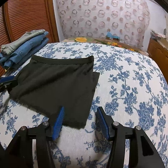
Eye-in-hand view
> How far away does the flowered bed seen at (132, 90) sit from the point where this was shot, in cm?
Approximately 15.7 centimeters.
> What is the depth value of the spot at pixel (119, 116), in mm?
Roughly 122 millimeters.
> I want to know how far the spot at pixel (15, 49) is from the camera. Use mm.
223 millimeters, roughly.
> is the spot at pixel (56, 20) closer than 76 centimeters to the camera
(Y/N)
N.
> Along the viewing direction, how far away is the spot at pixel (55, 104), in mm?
139 millimeters.
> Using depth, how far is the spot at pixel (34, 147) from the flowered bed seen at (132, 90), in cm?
22.2 centimeters
